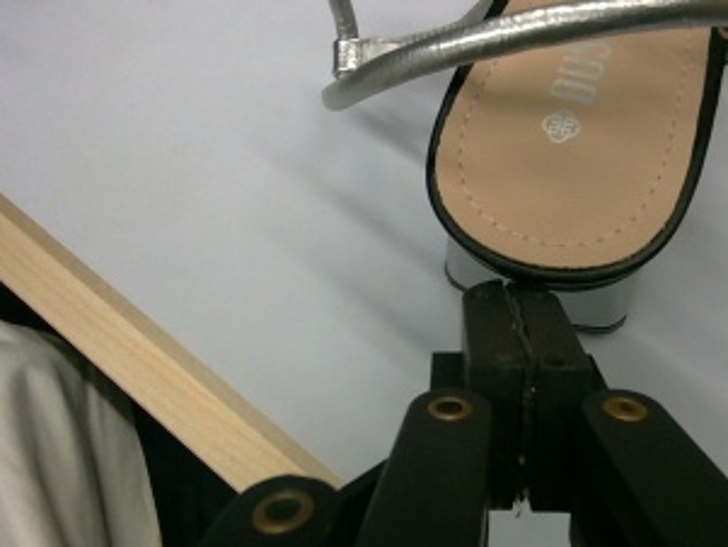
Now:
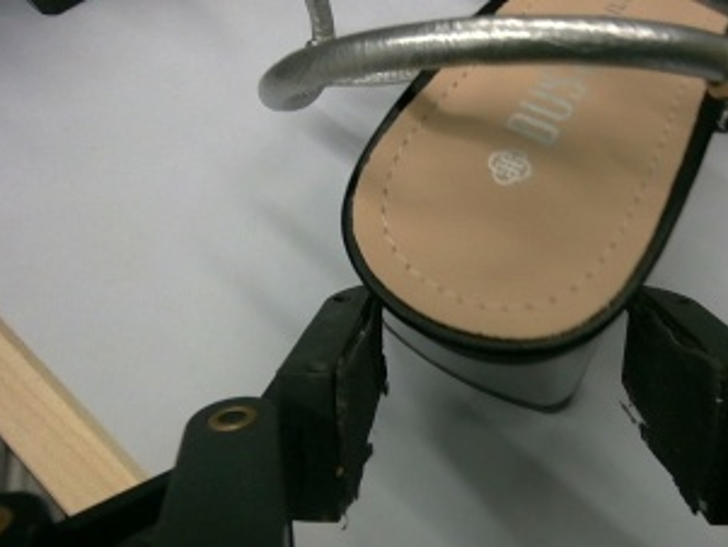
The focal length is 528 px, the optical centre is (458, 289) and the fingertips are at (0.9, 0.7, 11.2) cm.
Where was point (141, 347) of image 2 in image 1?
[197, 279]
